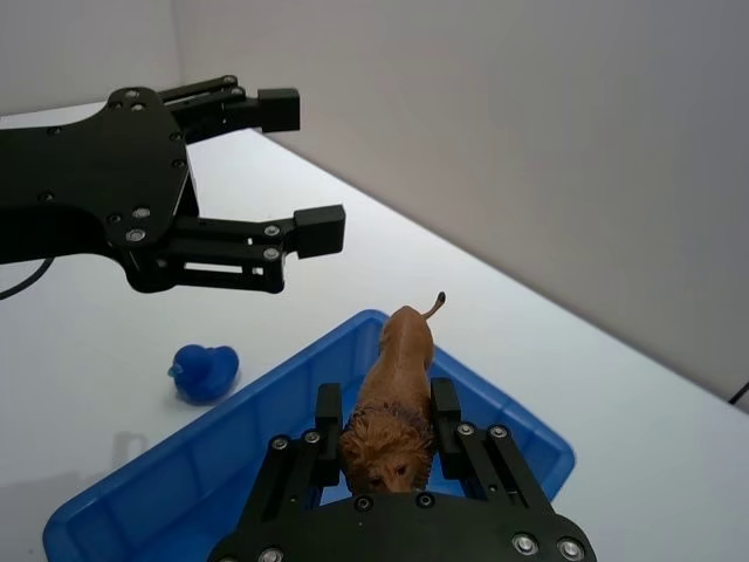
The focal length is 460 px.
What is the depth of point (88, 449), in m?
0.327
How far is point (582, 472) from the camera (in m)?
0.358
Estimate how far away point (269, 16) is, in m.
0.643
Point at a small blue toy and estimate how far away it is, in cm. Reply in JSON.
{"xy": [205, 371], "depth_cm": 35.2}
